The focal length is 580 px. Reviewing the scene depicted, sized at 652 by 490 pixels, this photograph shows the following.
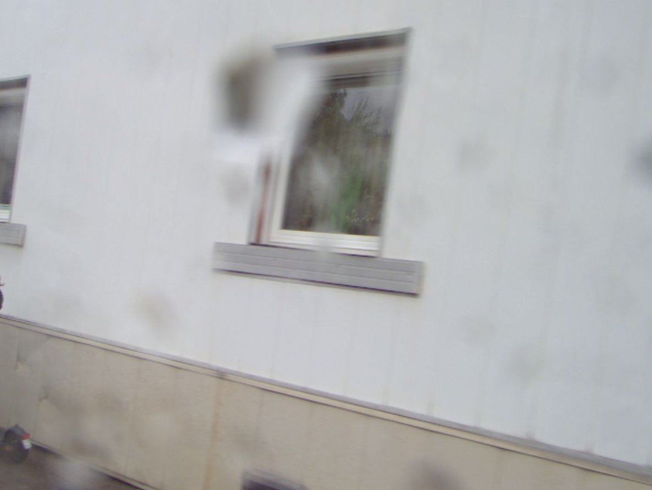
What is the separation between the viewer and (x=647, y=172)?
9.45ft

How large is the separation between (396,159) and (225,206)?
120 centimetres

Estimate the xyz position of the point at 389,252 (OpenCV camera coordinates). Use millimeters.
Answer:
(347, 45, 3348)

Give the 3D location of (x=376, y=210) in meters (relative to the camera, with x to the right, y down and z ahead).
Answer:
(0.32, -0.21, 3.92)

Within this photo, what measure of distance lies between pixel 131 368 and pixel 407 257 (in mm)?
2101

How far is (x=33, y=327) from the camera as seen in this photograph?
454cm

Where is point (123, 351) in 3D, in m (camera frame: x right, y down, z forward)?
(-1.50, 0.75, 4.09)

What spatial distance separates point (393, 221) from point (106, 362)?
2.34 m

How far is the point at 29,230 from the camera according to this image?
4752 mm

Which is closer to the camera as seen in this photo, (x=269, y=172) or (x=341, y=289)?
(x=341, y=289)

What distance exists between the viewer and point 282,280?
3.58m

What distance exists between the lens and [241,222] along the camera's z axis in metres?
3.83

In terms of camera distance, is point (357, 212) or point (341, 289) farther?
point (357, 212)

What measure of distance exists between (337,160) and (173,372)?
184 centimetres

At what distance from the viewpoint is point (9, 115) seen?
230 inches

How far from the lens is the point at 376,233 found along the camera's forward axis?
12.1ft

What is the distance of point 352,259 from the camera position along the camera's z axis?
3432 millimetres

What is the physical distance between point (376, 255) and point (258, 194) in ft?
2.82

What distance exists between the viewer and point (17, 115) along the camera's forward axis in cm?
584

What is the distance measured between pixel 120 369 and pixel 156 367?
12.6 inches
